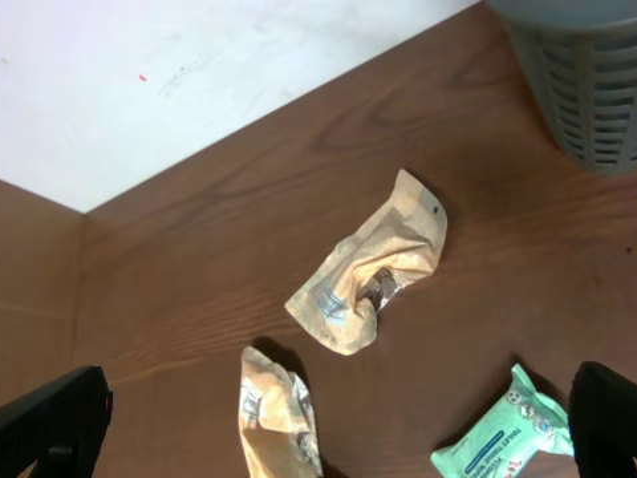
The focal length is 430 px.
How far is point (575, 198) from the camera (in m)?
0.431
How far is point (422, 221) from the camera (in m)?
0.473
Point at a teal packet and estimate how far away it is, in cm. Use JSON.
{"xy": [523, 426], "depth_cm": 35.4}
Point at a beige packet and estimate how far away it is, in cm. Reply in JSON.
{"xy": [381, 258], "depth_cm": 45.7}
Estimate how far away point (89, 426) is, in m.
0.091
